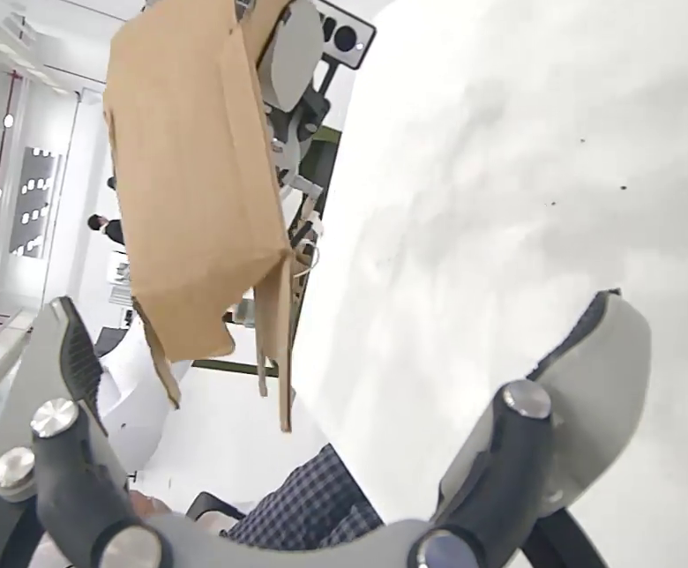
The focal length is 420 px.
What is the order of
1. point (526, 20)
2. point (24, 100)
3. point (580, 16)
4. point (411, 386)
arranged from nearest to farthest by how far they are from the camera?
point (580, 16) < point (526, 20) < point (411, 386) < point (24, 100)

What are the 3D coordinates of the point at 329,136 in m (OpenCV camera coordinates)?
(-0.039, -0.340, 0.960)

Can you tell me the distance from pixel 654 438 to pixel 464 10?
16.54 inches

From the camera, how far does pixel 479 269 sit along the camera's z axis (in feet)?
1.207

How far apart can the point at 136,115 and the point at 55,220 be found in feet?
23.446

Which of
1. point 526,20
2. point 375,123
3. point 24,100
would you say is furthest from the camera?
point 24,100

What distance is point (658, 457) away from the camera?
22.7cm

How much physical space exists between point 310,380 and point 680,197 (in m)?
0.523

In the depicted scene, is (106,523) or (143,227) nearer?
(106,523)

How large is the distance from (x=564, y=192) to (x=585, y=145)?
0.112ft

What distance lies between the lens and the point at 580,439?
0.261 ft

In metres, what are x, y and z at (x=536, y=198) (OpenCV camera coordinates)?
(0.143, -0.064, 0.322)

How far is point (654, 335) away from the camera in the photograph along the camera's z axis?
0.778ft

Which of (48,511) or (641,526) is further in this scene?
(641,526)

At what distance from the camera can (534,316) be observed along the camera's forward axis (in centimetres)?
31.2

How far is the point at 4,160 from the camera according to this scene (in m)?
5.575

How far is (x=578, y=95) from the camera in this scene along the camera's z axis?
11.76 inches

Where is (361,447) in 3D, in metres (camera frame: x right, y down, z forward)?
(0.017, 0.192, 0.496)

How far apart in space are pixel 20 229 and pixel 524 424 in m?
7.432

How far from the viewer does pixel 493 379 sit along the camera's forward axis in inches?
13.38

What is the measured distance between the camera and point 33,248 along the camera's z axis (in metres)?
5.747

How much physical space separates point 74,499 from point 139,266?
0.108 meters

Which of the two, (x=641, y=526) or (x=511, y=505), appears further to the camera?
(x=641, y=526)
